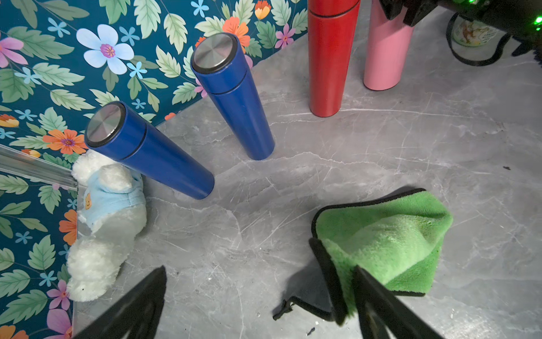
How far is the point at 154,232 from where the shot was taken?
41.3cm

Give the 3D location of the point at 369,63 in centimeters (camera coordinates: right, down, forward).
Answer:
(19.9, -18.4, 34.9)

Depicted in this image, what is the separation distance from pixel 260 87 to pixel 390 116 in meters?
0.300

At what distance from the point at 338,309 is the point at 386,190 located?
0.975 ft

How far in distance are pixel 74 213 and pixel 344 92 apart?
0.749 metres

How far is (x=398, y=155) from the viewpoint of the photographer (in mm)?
341

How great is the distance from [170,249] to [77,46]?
409 millimetres

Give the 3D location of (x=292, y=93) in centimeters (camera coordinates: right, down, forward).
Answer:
(7.2, -17.2, 45.3)

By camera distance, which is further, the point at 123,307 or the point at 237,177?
the point at 237,177

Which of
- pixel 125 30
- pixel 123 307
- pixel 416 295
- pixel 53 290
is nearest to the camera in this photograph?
pixel 123 307

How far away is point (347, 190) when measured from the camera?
34.2 cm

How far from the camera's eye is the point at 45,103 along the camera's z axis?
15.93 inches

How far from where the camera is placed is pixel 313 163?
376mm

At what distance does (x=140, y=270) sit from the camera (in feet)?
1.282

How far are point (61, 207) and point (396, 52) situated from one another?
2.666 feet

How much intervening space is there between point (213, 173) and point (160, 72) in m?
0.267

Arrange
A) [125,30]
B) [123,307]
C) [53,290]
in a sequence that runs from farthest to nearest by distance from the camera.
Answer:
[53,290], [125,30], [123,307]

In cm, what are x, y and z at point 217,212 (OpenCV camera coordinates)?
(-9.1, 8.1, 39.1)

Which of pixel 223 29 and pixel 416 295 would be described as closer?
pixel 416 295

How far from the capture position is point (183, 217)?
40.8 centimetres

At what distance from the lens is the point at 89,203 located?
36.1cm

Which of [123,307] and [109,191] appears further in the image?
[109,191]

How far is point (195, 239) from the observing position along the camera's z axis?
1.255 feet
